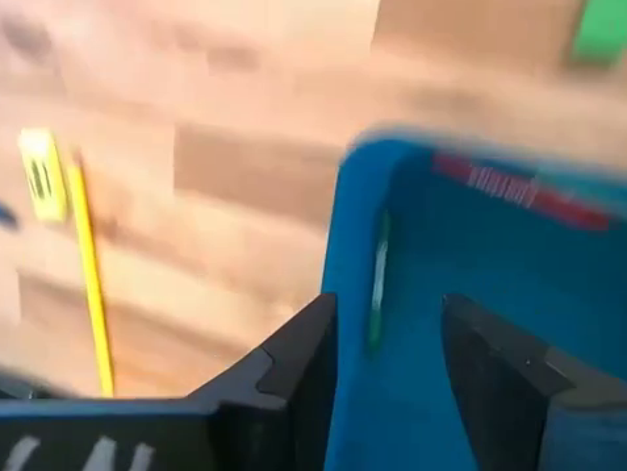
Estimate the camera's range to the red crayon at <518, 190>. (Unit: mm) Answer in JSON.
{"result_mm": 197}

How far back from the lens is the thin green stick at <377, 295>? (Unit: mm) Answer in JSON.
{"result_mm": 236}

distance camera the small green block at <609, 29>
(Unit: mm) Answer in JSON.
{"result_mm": 169}

